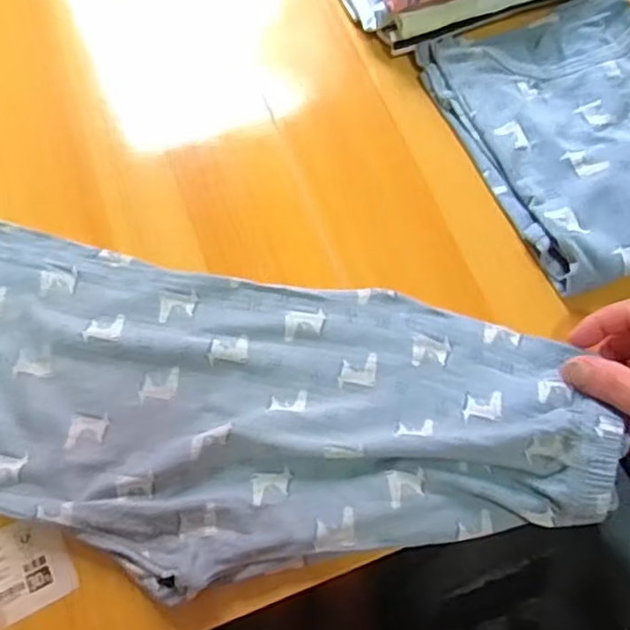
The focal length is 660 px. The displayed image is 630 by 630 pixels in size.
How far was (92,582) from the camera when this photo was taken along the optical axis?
36.8 cm

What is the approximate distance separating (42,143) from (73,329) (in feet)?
0.498

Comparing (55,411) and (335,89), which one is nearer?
(55,411)

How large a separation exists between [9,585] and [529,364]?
12.78 inches

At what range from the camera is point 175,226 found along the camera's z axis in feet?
1.460

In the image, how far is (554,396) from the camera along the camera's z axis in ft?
1.274

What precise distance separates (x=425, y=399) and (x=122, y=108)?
303 millimetres

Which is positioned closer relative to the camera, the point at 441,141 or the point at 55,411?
the point at 55,411

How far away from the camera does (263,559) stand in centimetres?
36.4

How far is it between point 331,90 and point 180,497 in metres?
0.305

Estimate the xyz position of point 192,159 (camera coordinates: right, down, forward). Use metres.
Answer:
(-0.087, -0.111, 0.463)

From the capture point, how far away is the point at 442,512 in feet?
1.224

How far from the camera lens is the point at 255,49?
51.4 cm

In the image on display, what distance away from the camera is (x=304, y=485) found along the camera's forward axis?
1.259ft

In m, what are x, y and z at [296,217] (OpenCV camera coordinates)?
(-0.013, -0.067, 0.447)

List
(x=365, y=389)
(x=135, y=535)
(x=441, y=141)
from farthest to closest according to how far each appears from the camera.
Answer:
(x=441, y=141), (x=365, y=389), (x=135, y=535)

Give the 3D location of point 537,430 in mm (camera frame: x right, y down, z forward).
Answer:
(123, 63, 365)

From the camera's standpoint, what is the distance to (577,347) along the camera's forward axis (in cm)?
40.4

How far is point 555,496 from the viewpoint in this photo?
36.9cm

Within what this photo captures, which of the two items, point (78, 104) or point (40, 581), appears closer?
point (40, 581)

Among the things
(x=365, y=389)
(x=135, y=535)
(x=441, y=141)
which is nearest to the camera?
(x=135, y=535)

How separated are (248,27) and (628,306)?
0.361 m

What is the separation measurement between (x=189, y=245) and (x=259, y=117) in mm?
114
